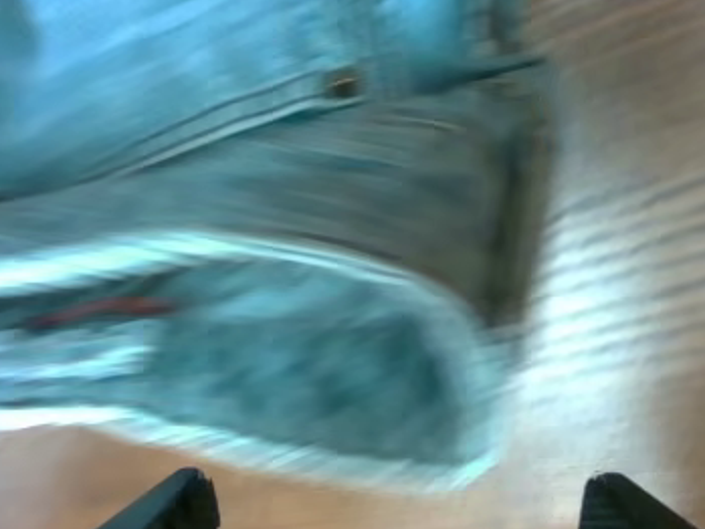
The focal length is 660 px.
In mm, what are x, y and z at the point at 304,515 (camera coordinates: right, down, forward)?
(-25, 135, 352)

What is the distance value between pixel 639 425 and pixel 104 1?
10.36 inches

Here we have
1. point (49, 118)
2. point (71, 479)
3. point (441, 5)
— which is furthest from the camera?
point (71, 479)

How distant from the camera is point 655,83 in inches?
7.86

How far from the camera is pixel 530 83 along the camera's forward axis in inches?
8.27

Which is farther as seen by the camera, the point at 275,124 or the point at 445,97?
the point at 275,124

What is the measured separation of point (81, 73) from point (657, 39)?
20.3cm

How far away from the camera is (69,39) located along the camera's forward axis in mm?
248

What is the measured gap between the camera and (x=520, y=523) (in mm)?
312

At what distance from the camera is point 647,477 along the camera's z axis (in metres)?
0.28

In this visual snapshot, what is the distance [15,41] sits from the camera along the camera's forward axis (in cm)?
25.4

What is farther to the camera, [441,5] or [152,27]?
[152,27]

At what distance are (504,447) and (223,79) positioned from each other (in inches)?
7.66

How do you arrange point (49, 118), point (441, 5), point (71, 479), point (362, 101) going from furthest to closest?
1. point (71, 479)
2. point (49, 118)
3. point (362, 101)
4. point (441, 5)

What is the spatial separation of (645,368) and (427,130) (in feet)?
0.43

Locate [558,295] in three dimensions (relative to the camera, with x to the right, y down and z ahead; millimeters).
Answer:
(79, 12, 246)

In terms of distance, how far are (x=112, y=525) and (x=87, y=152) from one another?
218 millimetres

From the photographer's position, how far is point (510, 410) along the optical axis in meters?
0.28

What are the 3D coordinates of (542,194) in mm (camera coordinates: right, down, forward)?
(67, -25, 228)

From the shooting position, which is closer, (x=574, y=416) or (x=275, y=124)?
(x=275, y=124)

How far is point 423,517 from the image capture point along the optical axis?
0.33 metres

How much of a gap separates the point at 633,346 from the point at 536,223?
0.212 ft

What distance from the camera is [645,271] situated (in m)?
0.23
